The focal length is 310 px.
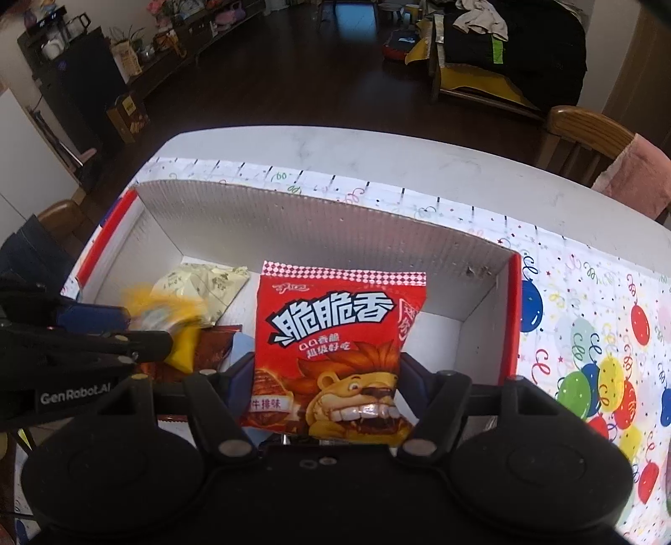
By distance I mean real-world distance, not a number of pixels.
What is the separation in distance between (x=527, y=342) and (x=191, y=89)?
2618 mm

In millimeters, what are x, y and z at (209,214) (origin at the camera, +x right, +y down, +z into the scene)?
(-91, -54, 219)

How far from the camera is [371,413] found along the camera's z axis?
4.69 inches

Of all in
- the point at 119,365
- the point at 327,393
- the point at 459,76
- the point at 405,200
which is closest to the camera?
the point at 119,365

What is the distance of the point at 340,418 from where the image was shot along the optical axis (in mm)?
120

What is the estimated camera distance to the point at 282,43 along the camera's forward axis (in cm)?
218.3

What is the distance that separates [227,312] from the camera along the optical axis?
0.265m

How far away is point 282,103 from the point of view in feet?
5.360

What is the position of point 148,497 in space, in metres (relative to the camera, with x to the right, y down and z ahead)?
(-0.031, 0.036, 0.037)

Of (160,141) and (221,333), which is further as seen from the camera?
(160,141)

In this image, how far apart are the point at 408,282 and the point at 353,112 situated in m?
1.674

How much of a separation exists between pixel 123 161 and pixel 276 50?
1.594 m

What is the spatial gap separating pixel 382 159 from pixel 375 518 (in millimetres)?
353

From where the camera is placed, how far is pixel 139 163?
1.537m

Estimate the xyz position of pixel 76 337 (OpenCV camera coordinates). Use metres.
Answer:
(-0.104, 0.021, 0.096)

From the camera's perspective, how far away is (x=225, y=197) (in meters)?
0.198

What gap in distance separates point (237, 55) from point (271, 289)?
2962mm

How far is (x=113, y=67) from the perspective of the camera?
1312mm

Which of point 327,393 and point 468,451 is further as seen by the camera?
point 327,393

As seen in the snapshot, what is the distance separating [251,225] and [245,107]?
1.844 metres

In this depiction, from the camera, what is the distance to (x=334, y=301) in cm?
14.6

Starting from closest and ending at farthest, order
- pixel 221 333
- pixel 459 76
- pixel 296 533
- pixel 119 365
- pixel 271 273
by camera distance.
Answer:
pixel 296 533
pixel 119 365
pixel 271 273
pixel 221 333
pixel 459 76
